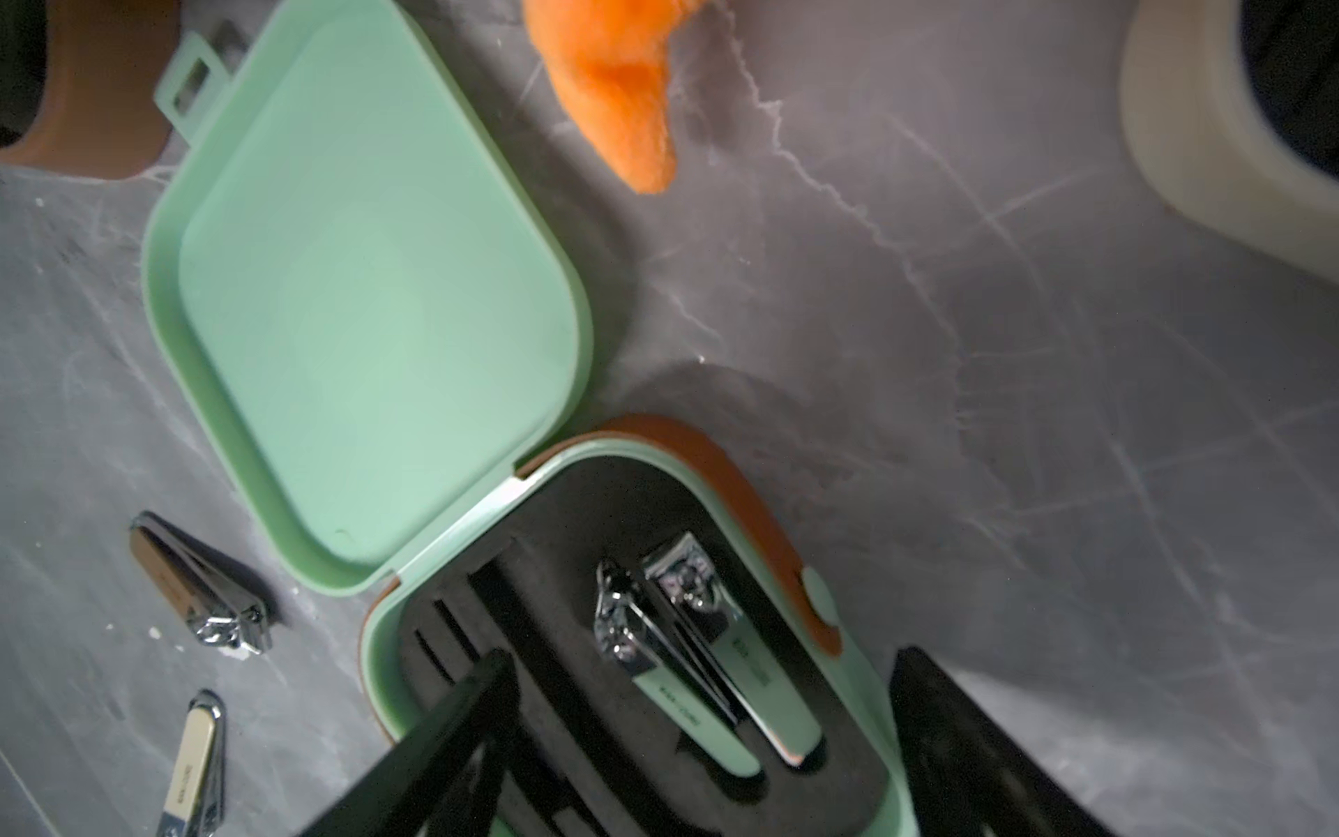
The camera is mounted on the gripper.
<question>length the loose clippers please
[m] Tell me briefly.</question>
<answer>It comes to about 0.059 m.</answer>
